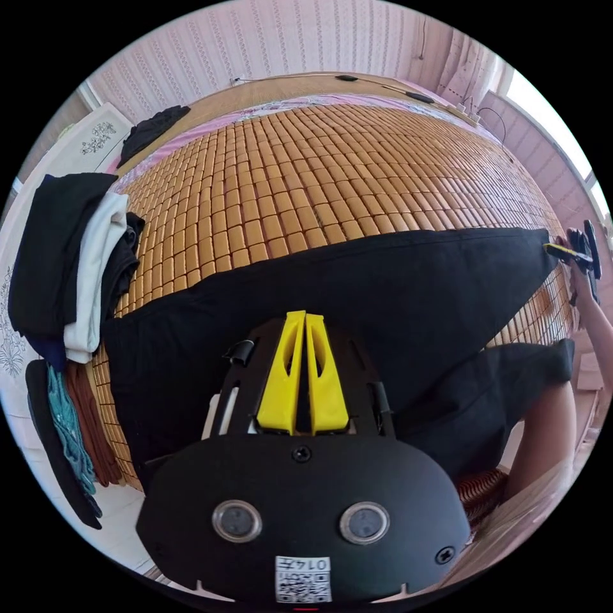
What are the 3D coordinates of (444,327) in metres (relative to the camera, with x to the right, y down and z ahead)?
(0.156, 0.017, 0.171)

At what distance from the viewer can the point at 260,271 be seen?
7.60 inches

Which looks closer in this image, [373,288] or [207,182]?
[373,288]

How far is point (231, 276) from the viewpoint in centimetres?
19.3

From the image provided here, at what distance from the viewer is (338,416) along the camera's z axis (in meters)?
0.062

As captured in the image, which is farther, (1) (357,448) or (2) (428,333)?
(2) (428,333)

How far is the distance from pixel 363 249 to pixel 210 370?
0.711 ft

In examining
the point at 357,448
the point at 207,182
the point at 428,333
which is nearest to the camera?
the point at 357,448

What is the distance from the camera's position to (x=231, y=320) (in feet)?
0.591

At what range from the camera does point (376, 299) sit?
182 mm

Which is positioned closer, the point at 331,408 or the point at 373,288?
the point at 331,408

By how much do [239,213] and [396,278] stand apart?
226 millimetres

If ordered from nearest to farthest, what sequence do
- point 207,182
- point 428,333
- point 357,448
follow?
point 357,448 < point 428,333 < point 207,182

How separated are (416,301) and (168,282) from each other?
32.6cm

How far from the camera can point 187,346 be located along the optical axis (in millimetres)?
174

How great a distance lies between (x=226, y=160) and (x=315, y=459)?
0.442 meters

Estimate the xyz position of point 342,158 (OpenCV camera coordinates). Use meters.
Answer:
(0.062, -0.272, 0.244)

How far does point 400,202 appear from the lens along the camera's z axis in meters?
0.221

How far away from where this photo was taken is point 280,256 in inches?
8.17

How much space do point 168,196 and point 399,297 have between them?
450mm

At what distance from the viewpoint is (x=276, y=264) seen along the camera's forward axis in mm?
194

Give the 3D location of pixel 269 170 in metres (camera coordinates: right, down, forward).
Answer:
(-0.065, -0.237, 0.243)

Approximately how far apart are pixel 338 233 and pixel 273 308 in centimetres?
12.4
